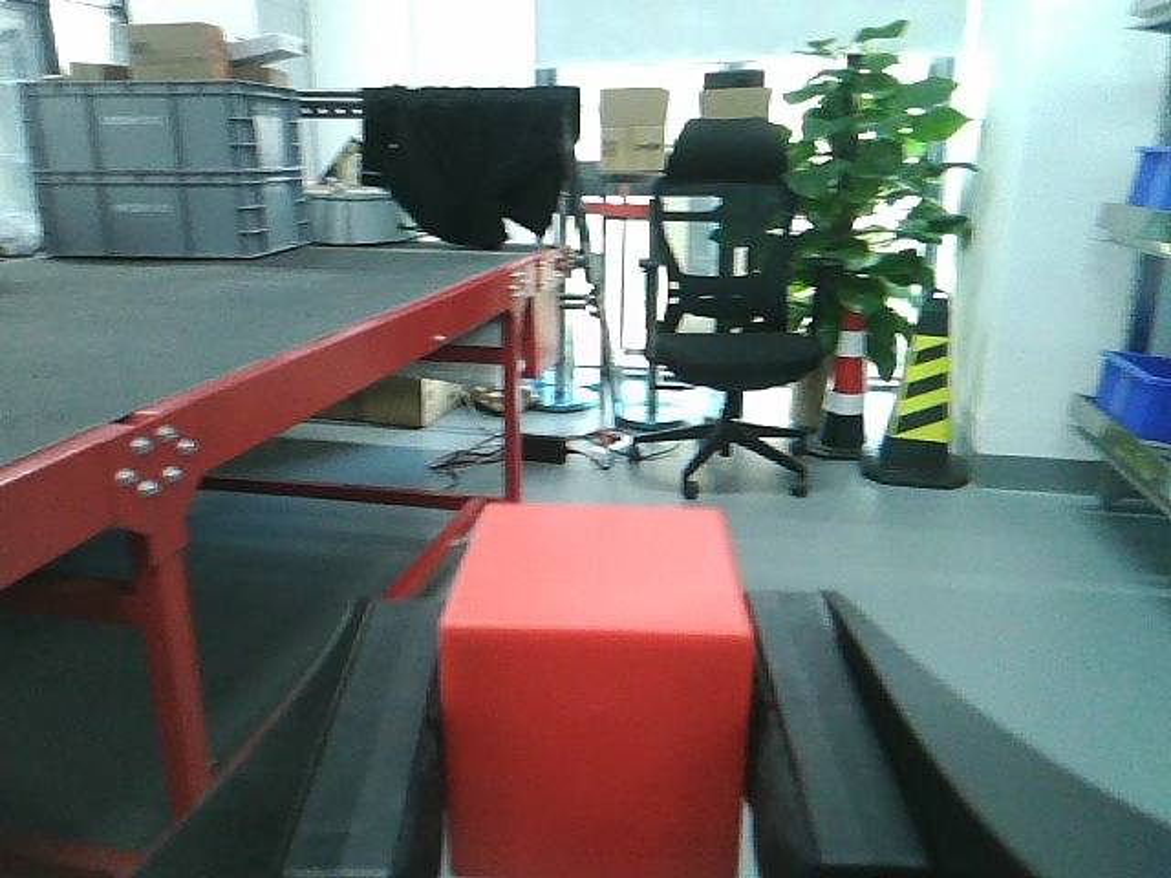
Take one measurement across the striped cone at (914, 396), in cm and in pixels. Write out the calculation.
Actual size: about 49.2 cm
Edges: (914, 333), (914, 485)
Apparent size = 485 - 333 = 152 px
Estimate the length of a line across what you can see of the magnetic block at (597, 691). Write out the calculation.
Actual size: about 3.2 cm
Edges: (441, 691), (749, 691)
Apparent size = 749 - 441 = 308 px
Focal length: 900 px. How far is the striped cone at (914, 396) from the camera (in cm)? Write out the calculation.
Depth = focal length * actual size / apparent size = 900 * 49.2 / 152 = 291.3 cm
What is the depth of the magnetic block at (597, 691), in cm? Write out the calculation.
Depth = focal length * actual size / apparent size = 900 * 3.2 / 308 = 9.4 cm
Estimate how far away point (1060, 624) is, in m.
2.090
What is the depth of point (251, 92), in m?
2.329
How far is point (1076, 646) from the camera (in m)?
2.004
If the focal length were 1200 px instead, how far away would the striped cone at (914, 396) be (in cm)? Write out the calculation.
Depth = focal length * actual size / apparent size = 1200 * 49.2 / 152 = 388.4 cm
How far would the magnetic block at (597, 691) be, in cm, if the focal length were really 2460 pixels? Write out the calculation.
Depth = focal length * actual size / apparent size = 2460 * 3.2 / 308 = 25.6 cm
